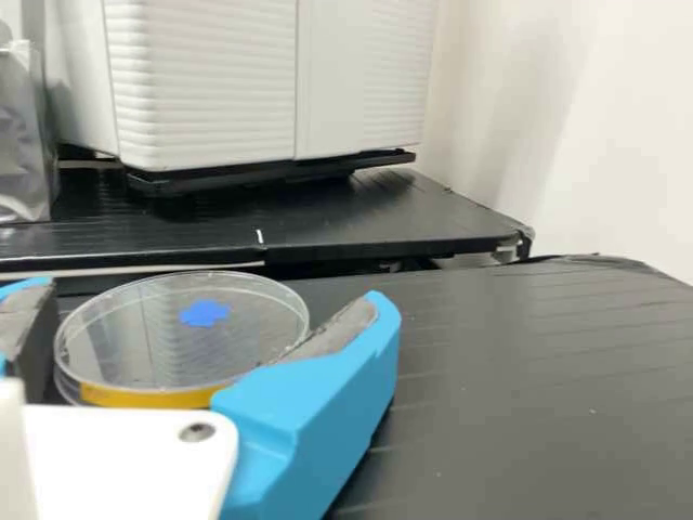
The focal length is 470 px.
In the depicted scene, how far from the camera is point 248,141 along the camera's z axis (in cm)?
36.4

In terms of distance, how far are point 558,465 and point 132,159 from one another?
309 millimetres

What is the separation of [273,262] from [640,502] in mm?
233

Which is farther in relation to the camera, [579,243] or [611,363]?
[579,243]

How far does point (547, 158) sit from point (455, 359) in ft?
0.954

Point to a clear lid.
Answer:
[141, 330]

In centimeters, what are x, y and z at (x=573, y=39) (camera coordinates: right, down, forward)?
(17.7, -17.5, 37.9)

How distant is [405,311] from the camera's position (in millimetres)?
219

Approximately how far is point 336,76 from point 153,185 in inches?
7.06

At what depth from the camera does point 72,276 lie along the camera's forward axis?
0.287 meters

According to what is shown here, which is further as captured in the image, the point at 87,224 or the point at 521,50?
the point at 521,50

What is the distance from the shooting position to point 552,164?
0.408 meters

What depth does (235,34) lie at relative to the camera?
330 mm

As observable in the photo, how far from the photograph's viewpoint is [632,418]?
0.518 ft

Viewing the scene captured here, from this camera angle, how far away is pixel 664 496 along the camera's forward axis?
13.0cm

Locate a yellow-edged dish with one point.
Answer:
[152, 399]

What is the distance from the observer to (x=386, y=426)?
14.8cm

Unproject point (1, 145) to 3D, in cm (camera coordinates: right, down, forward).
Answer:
(-22.8, -7.4, 31.1)
